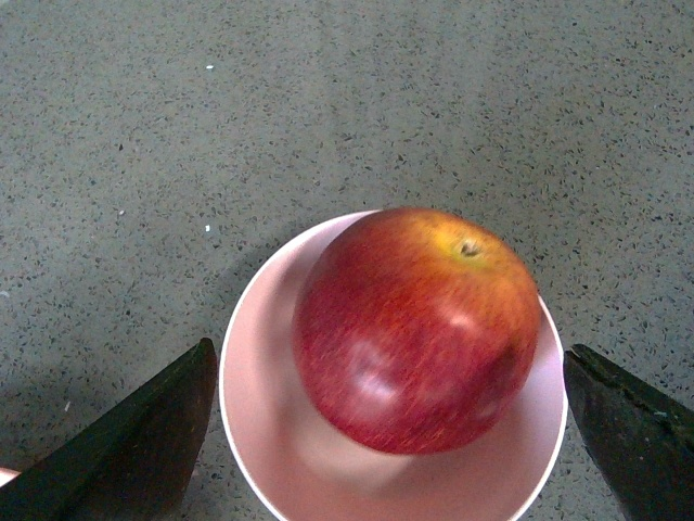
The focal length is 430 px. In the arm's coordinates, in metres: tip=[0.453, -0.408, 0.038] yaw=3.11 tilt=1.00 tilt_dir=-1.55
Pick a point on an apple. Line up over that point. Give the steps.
Apple: at (419, 329)
Going straight down, the gripper lands at: (382, 369)
Error right in the image ≈ 0.010 m
Error up in the image ≈ 0.009 m
Image right, in the arm's axes = (cos(yaw), sin(yaw)) = (cos(3.11), sin(3.11)) = (-1.000, 0.032)
Image up, in the arm's axes = (-sin(yaw), cos(yaw)) = (-0.032, -1.000)
Move = error right · image right + error up · image up = 0.010 · (-1.000, 0.032) + 0.009 · (-0.032, -1.000) = (-0.010, -0.009) m
Goal = tip + move = (0.453, -0.408) + (-0.010, -0.009) = (0.443, -0.417) m
Distance to move = √((-0.010)² + (-0.009)²) = 0.013 m
Lined up before the move (within 0.02 m)? 0.013 < 0.02, so yes
